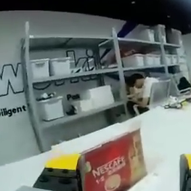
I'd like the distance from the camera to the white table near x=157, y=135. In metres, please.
That's 0.71m.
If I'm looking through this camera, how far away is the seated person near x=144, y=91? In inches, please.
The depth is 81in.
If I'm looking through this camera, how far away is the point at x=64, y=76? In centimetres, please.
Approximately 198cm.
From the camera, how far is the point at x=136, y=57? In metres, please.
The point at x=136, y=57 sits about 2.74m away.
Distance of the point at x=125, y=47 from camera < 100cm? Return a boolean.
false
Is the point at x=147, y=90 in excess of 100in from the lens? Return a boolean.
false
